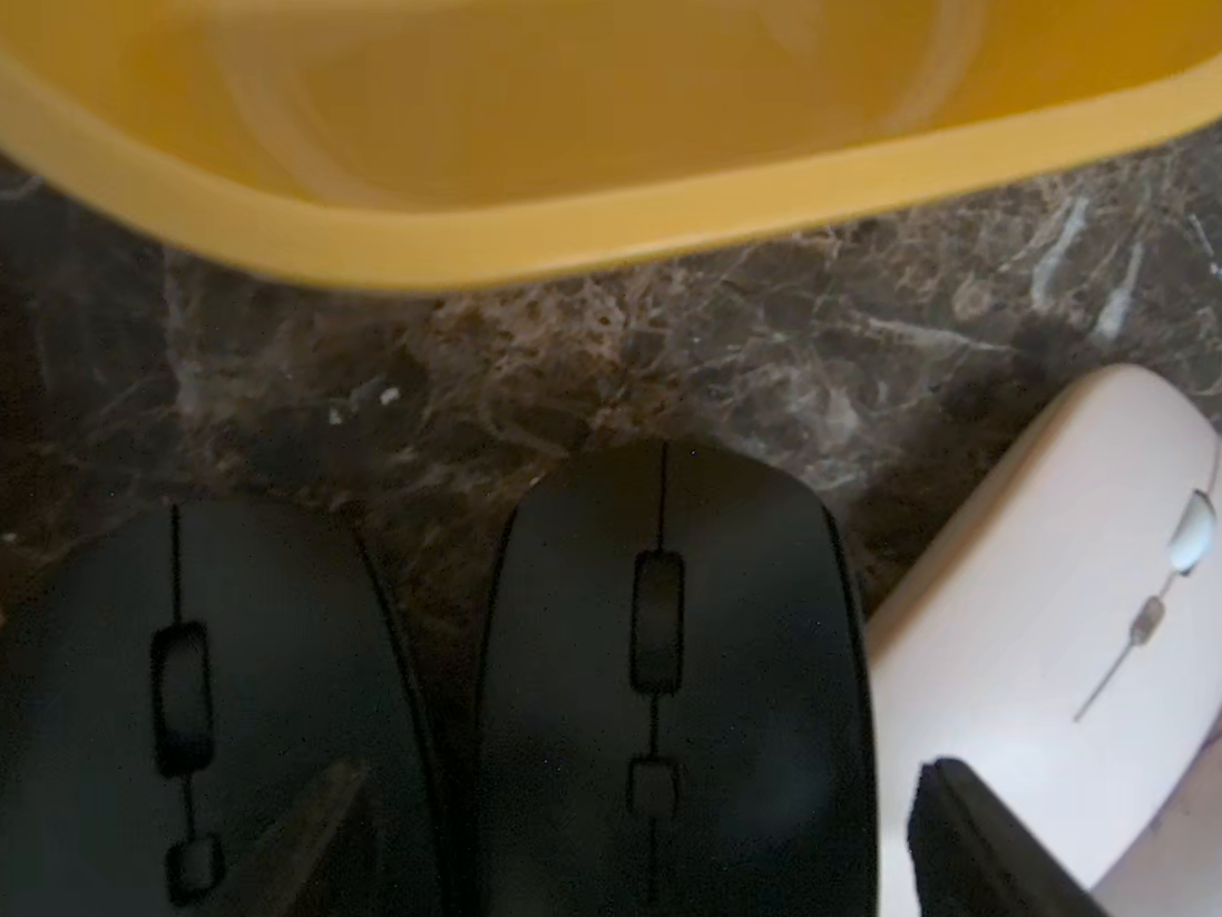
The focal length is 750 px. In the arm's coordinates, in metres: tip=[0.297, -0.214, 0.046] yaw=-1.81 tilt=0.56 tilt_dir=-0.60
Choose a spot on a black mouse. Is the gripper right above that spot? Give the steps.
Black mouse: at (675, 847)
Where the gripper would land: (639, 802)
Offset right in the picture ≈ 0.004 m
Offset up in the picture ≈ -0.005 m
Picture right, in the arm's axes = (cos(yaw), sin(yaw)) = (cos(-1.81), sin(-1.81)) = (-0.237, -0.972)
Picture up, in the arm's axes = (-sin(yaw), cos(yaw)) = (0.972, -0.237)
Move = offset right × picture right + offset up × picture up = 0.004 × (-0.237, -0.972) + (-0.005) × (0.972, -0.237) = (-0.006, -0.003) m
New position = tip + move = (0.297, -0.214) + (-0.006, -0.003) = (0.291, -0.217) m
Distance to move = √((-0.006)² + (-0.003)²) = 0.007 m
Lined up (within 0.02 m)? 0.007 < 0.02, so yes
